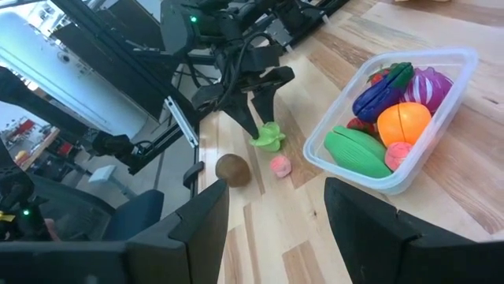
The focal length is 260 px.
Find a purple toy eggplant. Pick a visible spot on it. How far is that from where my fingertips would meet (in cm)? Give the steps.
Where the fingertips would meet: pixel (277, 187), depth ≈ 10.9 cm
Purple toy eggplant: pixel (380, 97), depth ≈ 27.3 cm
Forward = object depth − fingertip depth = 27.3 − 10.9 = 16.4 cm
Right of the fingertips ≈ 12.7 cm
Down from the fingertips ≈ -6.8 cm
Total distance = √(forward² + right² + down²) = √(16.4² + 12.7² + (-6.8)²) = 21.8 cm
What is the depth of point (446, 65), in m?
0.270
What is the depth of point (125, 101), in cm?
387.4
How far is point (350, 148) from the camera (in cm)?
26.9
